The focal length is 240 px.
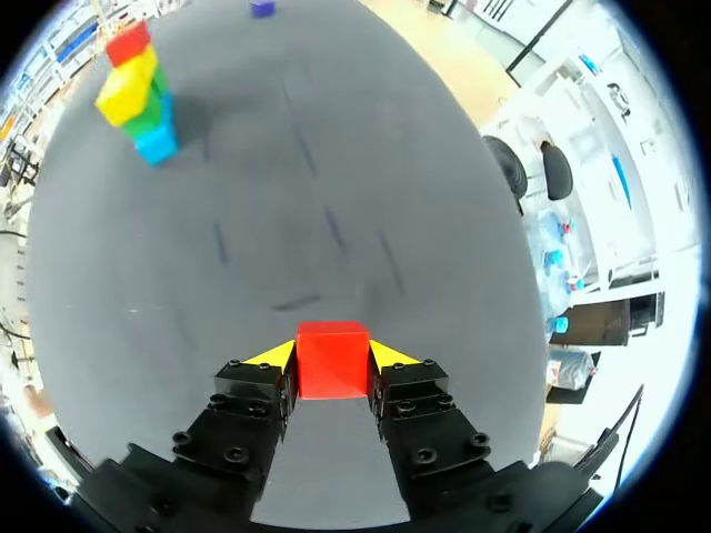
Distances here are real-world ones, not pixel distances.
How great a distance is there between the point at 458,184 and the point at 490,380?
19.7cm

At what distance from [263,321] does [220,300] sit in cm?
3.5

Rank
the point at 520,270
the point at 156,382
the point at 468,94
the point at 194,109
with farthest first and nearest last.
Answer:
the point at 468,94 > the point at 520,270 > the point at 194,109 > the point at 156,382

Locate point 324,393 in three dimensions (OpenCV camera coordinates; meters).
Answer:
(-0.006, 0.059, 0.090)

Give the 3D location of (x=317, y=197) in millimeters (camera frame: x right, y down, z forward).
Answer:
(-17, -46, 173)

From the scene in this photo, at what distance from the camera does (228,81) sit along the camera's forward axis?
0.587 ft

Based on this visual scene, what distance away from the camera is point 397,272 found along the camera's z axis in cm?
17.4

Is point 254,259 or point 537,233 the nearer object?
point 254,259

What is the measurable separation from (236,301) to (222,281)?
0.017 meters

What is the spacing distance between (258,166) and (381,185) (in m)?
0.101

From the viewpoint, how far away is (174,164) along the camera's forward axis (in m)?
0.157

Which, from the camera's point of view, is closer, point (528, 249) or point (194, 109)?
point (194, 109)

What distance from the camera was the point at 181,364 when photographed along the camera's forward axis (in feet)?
0.442

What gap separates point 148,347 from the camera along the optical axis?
0.130 m

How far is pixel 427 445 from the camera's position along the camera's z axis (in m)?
0.043

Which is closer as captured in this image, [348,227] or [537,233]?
[348,227]

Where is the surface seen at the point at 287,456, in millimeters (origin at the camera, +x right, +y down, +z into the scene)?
(-42, 161, 135)

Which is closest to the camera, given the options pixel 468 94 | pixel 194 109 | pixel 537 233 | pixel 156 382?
pixel 156 382

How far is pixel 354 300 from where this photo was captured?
0.165m

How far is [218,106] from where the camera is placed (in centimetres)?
17.2

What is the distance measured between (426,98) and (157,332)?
354mm

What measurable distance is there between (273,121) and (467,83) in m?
2.176

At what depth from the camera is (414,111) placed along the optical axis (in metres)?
0.207
